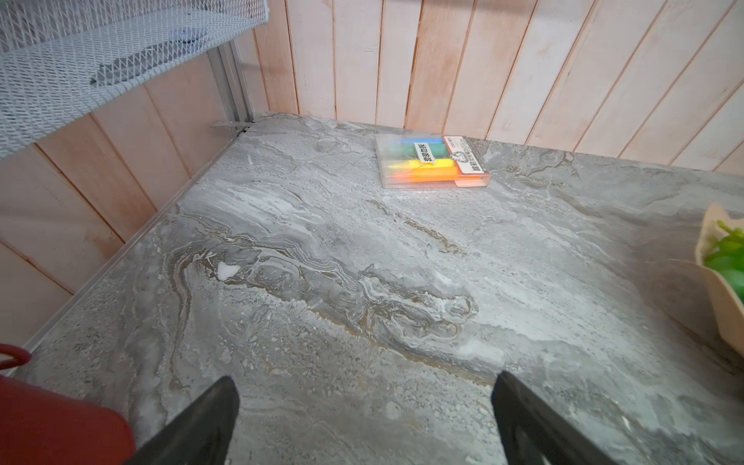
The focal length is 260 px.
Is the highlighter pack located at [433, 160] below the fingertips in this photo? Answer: No.
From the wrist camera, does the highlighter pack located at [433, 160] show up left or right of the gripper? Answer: My answer: right.
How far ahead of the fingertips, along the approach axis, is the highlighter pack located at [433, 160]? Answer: 277 mm from the fingertips.
